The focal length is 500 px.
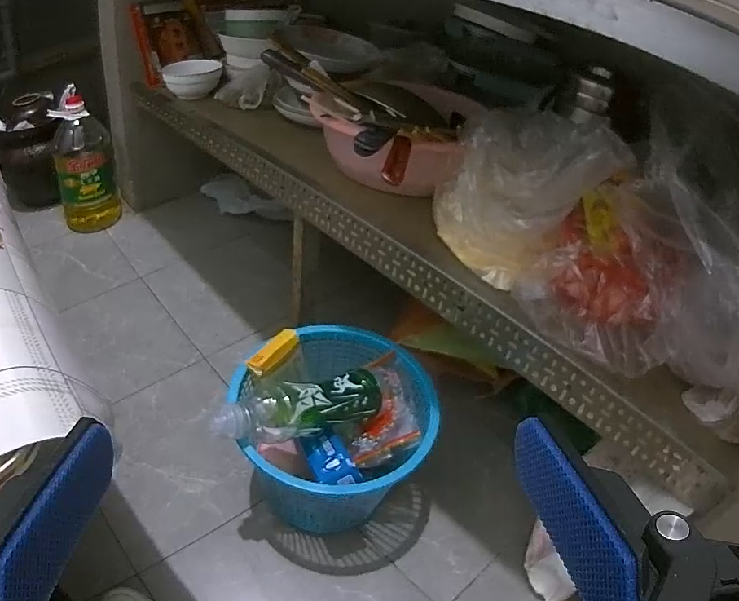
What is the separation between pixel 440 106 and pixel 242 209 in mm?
680

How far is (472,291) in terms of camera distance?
20.52 inches

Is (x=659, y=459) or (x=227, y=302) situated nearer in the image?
(x=659, y=459)

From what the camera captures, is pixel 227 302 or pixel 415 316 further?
pixel 227 302

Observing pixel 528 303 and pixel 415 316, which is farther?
pixel 415 316

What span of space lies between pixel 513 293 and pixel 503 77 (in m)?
0.51

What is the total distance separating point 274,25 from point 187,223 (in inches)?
22.16

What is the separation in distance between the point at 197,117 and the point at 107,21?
17.90 inches

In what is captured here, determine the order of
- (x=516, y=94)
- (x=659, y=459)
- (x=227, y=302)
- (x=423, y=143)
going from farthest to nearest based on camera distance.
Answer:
1. (x=227, y=302)
2. (x=516, y=94)
3. (x=423, y=143)
4. (x=659, y=459)

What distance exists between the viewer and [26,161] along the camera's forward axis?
109.1cm

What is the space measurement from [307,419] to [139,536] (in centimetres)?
32.4

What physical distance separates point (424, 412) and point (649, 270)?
330 millimetres

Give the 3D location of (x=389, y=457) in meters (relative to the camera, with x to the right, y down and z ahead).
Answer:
(0.029, 0.199, 0.613)

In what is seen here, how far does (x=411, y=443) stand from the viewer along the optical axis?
0.61 m

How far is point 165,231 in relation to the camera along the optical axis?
118.5cm

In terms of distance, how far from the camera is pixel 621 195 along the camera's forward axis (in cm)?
44.2

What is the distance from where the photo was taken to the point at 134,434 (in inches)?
29.22

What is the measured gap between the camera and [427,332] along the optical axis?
83.4 cm

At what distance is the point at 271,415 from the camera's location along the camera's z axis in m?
0.56

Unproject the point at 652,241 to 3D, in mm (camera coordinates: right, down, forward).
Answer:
(263, -51, 407)

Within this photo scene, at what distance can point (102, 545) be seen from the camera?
58.4cm

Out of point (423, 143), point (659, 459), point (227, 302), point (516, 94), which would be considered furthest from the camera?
point (227, 302)

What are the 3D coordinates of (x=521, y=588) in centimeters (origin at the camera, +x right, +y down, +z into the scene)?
(23.6, 42.5, 63.1)
